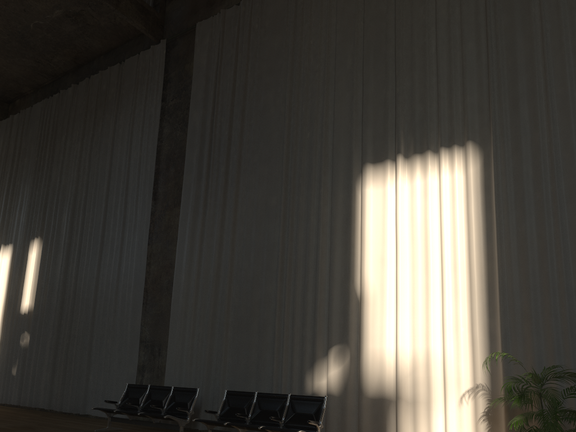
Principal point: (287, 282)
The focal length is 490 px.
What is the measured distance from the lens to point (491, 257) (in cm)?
657

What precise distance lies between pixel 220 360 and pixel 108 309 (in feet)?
11.3

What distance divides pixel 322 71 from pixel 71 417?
8.86 m

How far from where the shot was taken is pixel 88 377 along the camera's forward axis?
10930 millimetres

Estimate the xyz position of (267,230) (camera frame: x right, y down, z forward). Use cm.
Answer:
(-36, -92, 878)

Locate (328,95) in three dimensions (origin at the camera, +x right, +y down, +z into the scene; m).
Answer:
(0.70, -3.25, 8.58)

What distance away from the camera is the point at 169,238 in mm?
10475

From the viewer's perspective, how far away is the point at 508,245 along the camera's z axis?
6.46 meters

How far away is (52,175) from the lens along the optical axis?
44.1 feet

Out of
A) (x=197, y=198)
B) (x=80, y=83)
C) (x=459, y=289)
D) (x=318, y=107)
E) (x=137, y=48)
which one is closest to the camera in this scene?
(x=459, y=289)

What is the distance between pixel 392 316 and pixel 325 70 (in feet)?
14.8

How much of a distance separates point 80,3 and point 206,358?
8.86m

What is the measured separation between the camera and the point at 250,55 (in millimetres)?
9874

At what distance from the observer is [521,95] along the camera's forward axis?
670 cm

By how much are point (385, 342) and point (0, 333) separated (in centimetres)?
1114

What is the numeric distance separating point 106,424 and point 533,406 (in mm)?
7663

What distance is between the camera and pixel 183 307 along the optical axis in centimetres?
959

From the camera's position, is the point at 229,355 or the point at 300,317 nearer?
the point at 300,317

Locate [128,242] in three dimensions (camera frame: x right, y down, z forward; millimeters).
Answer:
(-3539, -903, 10970)

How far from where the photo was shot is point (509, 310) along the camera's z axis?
633cm

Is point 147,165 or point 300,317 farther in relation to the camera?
point 147,165

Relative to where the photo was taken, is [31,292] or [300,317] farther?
[31,292]

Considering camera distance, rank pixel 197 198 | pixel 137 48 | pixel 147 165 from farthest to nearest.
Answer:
pixel 137 48 > pixel 147 165 > pixel 197 198
